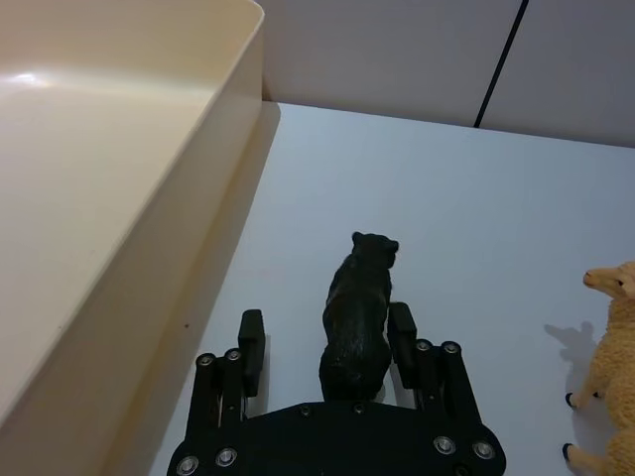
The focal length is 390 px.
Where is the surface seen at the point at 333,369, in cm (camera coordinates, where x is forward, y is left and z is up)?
(14.1, -0.6, -4.7)

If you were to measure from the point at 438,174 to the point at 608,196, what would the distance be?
123 mm

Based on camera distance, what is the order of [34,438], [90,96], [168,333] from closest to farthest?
[34,438], [168,333], [90,96]

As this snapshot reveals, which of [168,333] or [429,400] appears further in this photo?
[168,333]

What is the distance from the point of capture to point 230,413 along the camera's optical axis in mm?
127

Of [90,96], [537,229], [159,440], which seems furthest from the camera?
[90,96]

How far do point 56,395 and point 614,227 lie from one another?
0.312 m

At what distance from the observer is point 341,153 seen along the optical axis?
293 mm

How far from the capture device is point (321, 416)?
112 millimetres

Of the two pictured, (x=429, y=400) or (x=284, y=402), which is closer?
(x=429, y=400)

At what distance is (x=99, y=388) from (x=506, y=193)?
0.881 feet

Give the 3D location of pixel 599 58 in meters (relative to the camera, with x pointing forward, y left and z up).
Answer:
(0.274, -0.200, 0.128)

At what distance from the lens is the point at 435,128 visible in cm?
32.0

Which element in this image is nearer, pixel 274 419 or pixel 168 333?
pixel 274 419

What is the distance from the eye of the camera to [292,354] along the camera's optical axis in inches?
7.19

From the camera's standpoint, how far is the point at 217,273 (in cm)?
21.2

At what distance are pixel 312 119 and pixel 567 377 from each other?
245mm

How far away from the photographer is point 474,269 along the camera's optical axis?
0.743 ft

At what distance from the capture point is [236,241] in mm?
228

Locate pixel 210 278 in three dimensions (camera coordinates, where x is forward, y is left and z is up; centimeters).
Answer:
(21.0, 5.7, -2.1)

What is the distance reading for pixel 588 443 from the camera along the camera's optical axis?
16.2cm

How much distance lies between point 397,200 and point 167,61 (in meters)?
0.221

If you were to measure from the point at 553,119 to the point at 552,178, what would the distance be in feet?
0.191
